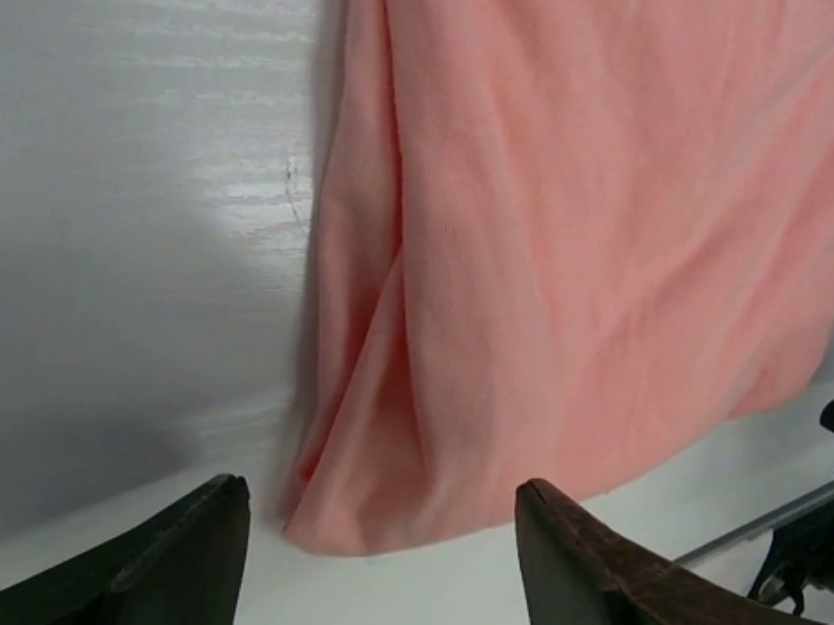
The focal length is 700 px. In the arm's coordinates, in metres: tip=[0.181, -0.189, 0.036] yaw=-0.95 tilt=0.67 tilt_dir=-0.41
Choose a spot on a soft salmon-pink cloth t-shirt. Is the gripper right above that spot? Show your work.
Soft salmon-pink cloth t-shirt: at (606, 186)
Spot straight below the gripper: (332, 434)
Gap right in the picture ≈ 0.077 m
Gap up in the picture ≈ 0.047 m
Picture right, in the arm's axes = (cos(yaw), sin(yaw)) = (cos(-0.95), sin(-0.95)) = (0.582, -0.813)
Picture up, in the arm's axes = (-sin(yaw), cos(yaw)) = (0.813, 0.582)
Move = gap right * picture right + gap up * picture up = 0.077 * (0.582, -0.813) + 0.047 * (0.813, 0.582) = (0.083, -0.035) m
Goal = tip + move = (0.181, -0.189) + (0.083, -0.035) = (0.264, -0.224) m
Length of the move = sqrt(0.083^2 + (-0.035)^2) = 0.090 m
Lined up (within 0.02 m)? 0.090 >= 0.02, so no
